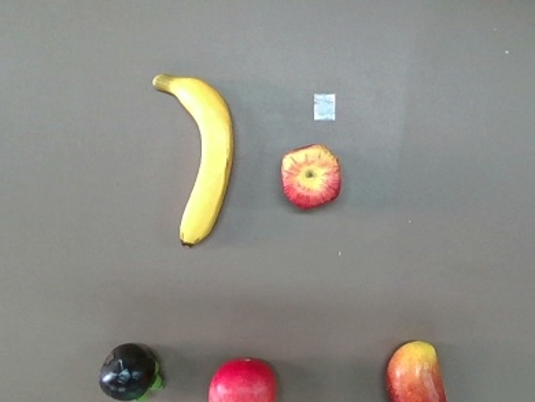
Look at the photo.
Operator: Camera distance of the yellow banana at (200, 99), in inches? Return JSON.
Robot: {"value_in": 22.6}
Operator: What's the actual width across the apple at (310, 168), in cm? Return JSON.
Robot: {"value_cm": 6.3}
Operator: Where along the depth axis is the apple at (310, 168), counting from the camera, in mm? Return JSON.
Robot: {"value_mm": 555}
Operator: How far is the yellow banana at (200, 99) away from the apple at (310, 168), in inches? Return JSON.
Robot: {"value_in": 5.6}
